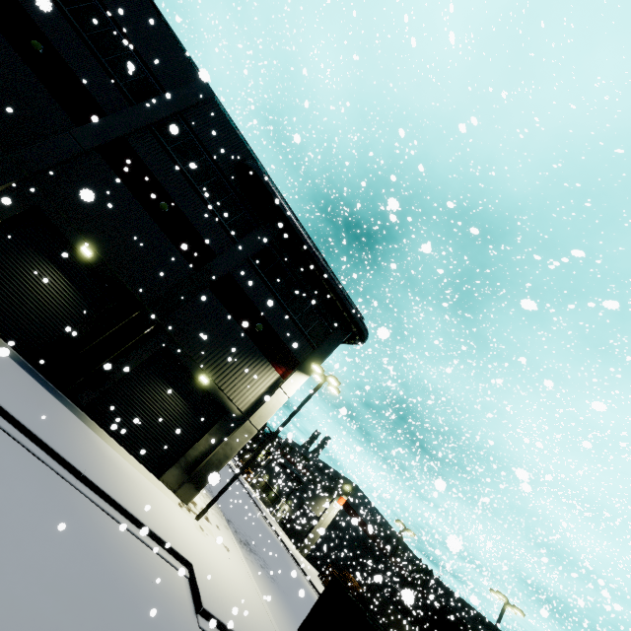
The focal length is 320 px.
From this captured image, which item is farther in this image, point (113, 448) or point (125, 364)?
point (125, 364)

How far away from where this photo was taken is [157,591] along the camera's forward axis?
8656 mm

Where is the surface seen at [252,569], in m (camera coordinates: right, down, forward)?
(-3.58, 14.51, 18.03)

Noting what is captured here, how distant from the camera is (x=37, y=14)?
45.6 ft

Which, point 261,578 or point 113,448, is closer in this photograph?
point 113,448

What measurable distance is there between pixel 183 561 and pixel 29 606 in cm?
679

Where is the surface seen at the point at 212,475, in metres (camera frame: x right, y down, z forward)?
(-0.87, 1.35, 2.66)

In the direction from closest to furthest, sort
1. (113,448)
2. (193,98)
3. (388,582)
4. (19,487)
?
(19,487) < (113,448) < (193,98) < (388,582)

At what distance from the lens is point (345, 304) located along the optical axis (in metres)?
19.9

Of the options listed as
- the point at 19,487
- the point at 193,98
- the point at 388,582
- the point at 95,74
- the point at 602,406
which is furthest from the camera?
the point at 388,582

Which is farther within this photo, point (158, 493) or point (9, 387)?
point (158, 493)

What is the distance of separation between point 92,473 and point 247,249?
12.3 meters

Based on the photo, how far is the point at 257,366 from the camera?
18.3 metres

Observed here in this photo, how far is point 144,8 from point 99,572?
23568 mm

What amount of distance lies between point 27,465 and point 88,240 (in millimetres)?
10139

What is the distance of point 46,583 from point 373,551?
167 ft

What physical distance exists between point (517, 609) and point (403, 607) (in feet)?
71.3

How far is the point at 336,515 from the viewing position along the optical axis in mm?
42500

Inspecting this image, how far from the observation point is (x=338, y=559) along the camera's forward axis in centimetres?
4262

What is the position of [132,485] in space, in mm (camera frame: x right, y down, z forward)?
(-7060, 6566, 12180)

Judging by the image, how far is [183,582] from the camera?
10266 millimetres

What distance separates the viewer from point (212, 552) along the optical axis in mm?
13711

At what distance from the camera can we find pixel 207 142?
57.0 ft
